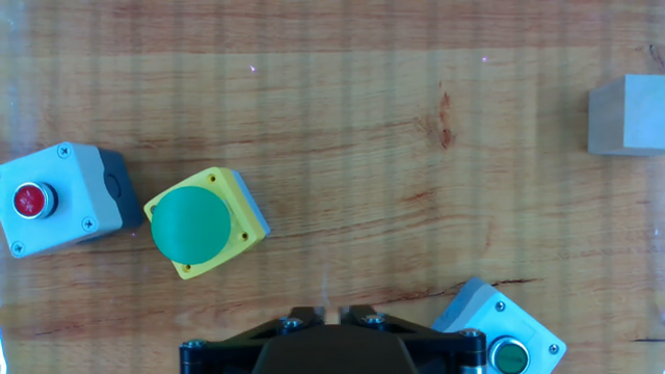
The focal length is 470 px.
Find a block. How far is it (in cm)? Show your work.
Position in the image: (627, 103)
Endpoints: (626, 75), (626, 155)
Size in the image = 155 - 75 = 80 px
Physical size ≈ 6.5 cm
Distance from the camera = focal length × physical size / size in the image = 470 × 6.5 / 80 = 38.2 cm
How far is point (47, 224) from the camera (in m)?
0.36
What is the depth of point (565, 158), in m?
0.44
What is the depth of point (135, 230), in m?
0.45
